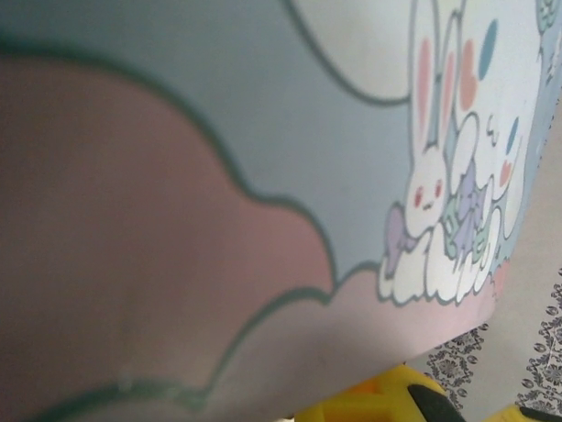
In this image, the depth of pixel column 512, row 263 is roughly 0.555 meters.
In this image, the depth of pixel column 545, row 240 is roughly 0.533 meters.
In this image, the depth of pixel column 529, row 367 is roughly 0.542 meters.
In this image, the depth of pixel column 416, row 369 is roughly 0.630 meters.
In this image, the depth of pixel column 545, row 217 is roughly 0.534 meters.
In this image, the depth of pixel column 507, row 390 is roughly 0.557 meters.
